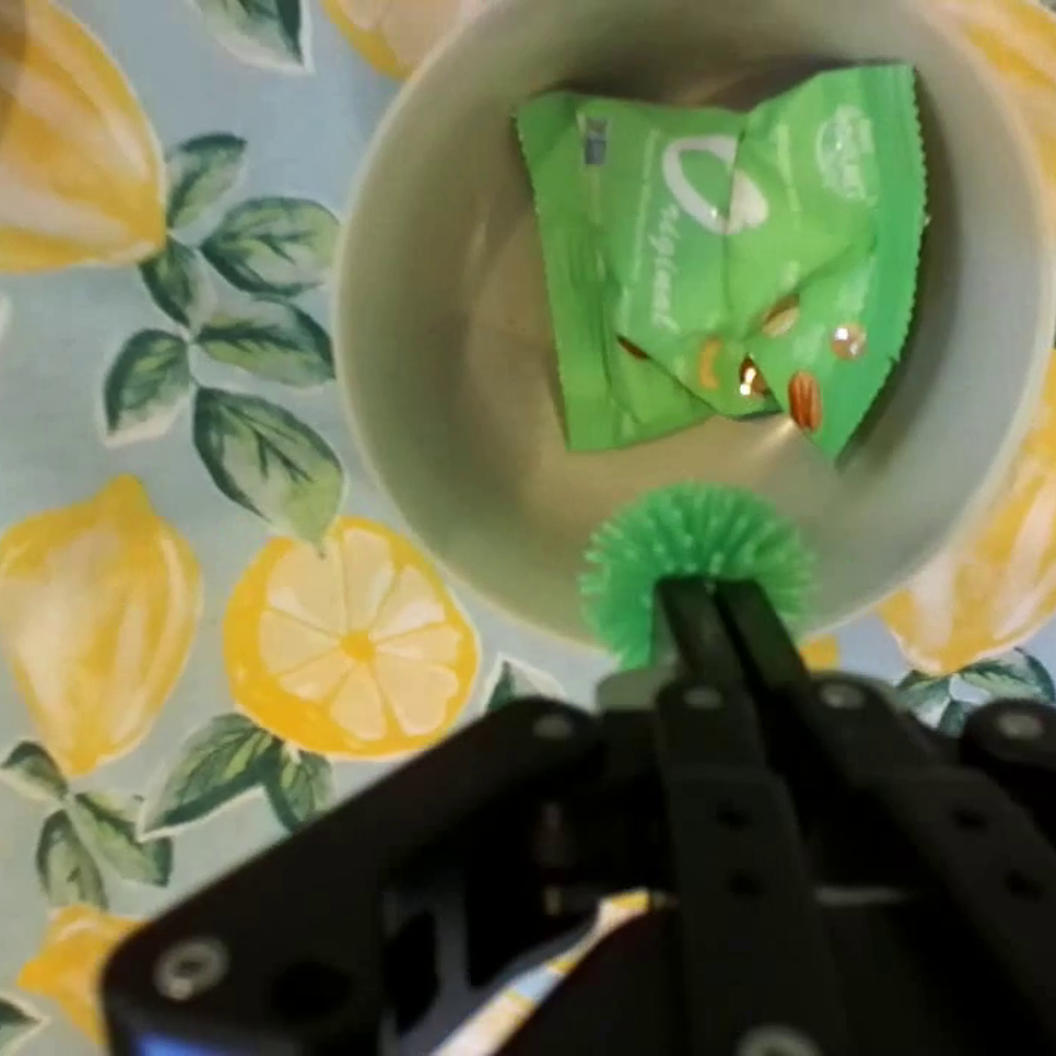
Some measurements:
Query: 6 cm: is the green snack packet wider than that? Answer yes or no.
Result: yes
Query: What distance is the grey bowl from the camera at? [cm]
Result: 25.3 cm
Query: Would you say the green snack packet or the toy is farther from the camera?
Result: the green snack packet
